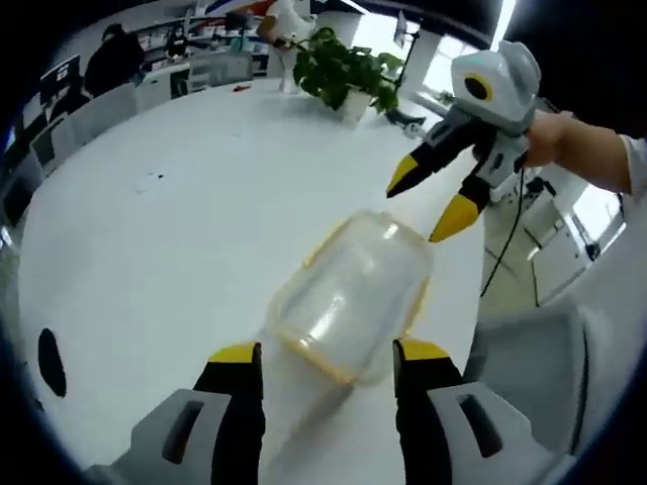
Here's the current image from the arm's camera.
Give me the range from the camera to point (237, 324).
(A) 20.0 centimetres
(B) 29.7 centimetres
A

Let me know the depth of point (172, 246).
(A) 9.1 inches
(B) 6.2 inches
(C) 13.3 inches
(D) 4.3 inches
A

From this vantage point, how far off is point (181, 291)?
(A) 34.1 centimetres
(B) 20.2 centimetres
B

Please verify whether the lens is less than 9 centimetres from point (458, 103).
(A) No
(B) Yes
A

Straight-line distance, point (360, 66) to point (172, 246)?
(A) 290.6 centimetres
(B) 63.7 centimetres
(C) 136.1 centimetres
B

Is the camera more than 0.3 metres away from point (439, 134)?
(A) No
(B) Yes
A

